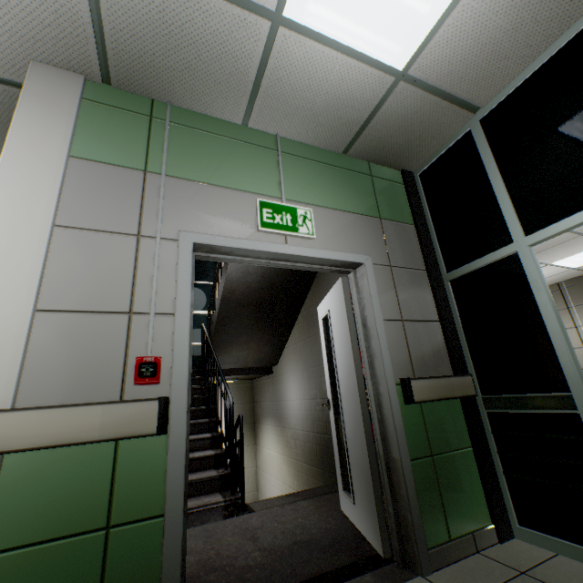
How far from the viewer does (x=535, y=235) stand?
2100mm

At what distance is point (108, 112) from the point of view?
2.02 metres

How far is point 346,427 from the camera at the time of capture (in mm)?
2631

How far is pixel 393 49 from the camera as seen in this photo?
202 centimetres

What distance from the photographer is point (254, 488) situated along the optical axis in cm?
706

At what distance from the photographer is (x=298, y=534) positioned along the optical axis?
245 centimetres

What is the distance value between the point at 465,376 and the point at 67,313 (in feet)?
9.30

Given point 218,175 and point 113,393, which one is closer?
point 113,393

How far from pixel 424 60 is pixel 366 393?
2.51m

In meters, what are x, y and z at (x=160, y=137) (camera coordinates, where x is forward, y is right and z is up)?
(2.12, -0.95, 1.12)

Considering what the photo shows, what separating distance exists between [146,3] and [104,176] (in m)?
1.01

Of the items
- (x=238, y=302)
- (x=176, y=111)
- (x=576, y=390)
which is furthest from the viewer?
(x=238, y=302)

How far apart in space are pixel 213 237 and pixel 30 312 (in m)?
1.05

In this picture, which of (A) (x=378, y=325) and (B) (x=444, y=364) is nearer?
(A) (x=378, y=325)

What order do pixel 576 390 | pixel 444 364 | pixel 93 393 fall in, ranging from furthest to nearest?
pixel 444 364, pixel 576 390, pixel 93 393

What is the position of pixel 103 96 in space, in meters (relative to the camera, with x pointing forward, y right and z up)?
(2.05, -1.32, 1.37)

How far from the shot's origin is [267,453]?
659 cm

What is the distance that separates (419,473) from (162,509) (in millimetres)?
1640

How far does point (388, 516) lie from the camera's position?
2.04 m

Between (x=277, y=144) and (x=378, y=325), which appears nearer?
(x=378, y=325)

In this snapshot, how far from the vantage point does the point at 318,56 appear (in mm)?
2025

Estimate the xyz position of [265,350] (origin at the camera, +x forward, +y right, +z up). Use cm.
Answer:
(591, -53, -119)

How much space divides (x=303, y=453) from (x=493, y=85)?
533 cm
